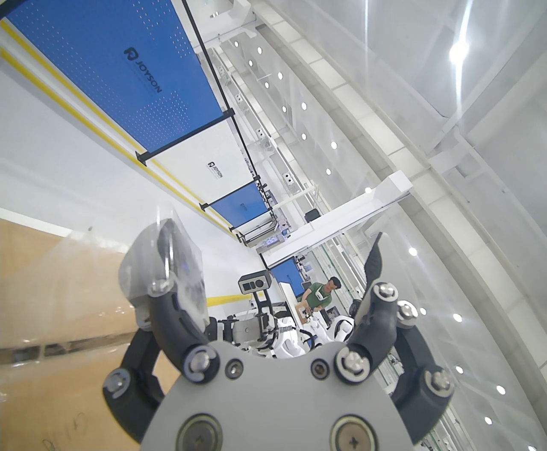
Along the viewing direction, how far away is the spot at (474, 413)?
a. 11.85 m
b. 5.82 m
b. 5.82 m
What depth does the camera see the spot at (466, 122) at?
a. 4.86 m
b. 7.72 m
a. 4.86 m
I'd like the distance from the camera to the spot at (449, 110).
a. 3.37 m
b. 5.05 m
c. 7.58 m
b. 5.05 m
What's farther from the viewpoint: the spot at (270, 77) or the spot at (86, 92)?
a. the spot at (86, 92)
b. the spot at (270, 77)
b. the spot at (270, 77)
Give me the range from the camera to the spot at (385, 12).
a. 4.92 m
b. 19.83 m
c. 12.46 m
d. 7.83 m
a. 4.92 m
Estimate the distance from the camera to the spot at (274, 107).
a. 5.75 m
b. 12.64 m
c. 8.53 m
c. 8.53 m
